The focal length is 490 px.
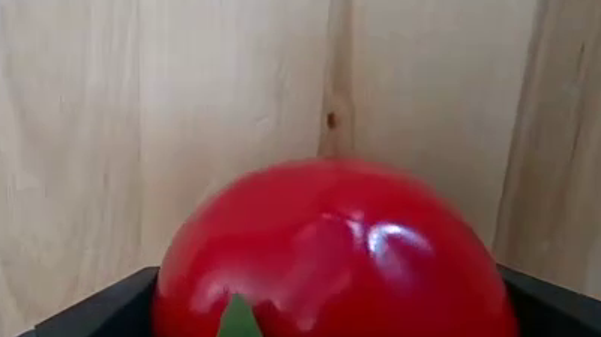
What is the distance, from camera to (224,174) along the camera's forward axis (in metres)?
0.13

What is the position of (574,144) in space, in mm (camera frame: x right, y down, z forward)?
(68, -6, 124)

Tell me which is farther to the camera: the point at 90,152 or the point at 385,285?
the point at 90,152

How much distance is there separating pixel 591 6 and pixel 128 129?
115mm

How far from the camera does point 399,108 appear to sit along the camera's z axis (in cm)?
12.4

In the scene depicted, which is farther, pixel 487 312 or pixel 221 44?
pixel 221 44

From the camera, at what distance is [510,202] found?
127 mm

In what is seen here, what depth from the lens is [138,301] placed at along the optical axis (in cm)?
8.7

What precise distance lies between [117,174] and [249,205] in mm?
63

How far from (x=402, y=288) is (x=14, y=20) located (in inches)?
4.52

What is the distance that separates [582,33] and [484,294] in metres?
0.07

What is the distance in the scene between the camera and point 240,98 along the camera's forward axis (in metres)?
0.12

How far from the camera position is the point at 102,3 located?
0.394ft

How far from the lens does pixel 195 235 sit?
0.08 m

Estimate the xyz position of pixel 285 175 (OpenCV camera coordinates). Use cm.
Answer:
(-0.3, 0.1, 8.4)

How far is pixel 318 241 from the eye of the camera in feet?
0.24

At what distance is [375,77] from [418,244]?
5.8 cm

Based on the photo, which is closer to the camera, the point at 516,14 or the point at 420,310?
the point at 420,310

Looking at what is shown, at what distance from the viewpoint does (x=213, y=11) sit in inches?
4.73

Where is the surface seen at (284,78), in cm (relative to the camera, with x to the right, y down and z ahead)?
(-0.4, -2.2, 12.3)

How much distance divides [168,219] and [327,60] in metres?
0.06
